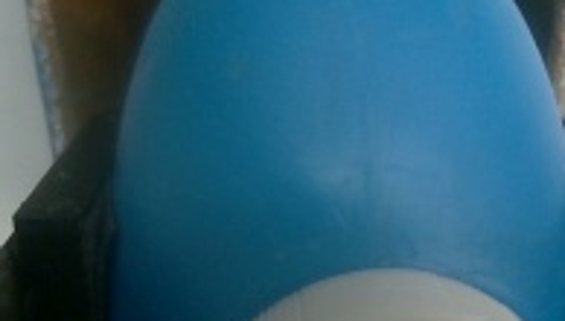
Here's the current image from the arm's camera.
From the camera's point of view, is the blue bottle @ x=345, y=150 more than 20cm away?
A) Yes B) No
B
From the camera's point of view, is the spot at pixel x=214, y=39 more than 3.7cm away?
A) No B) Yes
B
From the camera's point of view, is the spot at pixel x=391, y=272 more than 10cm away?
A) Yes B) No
B
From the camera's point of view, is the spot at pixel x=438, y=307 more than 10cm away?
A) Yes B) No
B
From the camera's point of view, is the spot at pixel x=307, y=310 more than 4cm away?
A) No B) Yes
B
